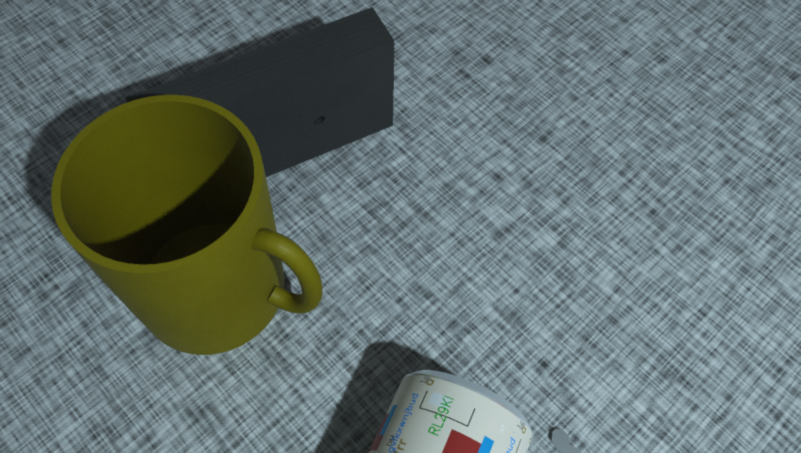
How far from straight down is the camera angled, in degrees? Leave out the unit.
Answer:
28
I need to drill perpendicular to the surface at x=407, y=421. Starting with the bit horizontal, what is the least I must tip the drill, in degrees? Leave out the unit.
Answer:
51
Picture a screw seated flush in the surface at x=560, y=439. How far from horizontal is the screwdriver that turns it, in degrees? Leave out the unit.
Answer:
90
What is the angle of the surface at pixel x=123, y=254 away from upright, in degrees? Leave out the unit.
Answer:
2
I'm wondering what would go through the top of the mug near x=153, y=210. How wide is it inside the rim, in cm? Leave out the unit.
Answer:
8.1
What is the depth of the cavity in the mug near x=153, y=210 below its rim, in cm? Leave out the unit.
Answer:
11.0
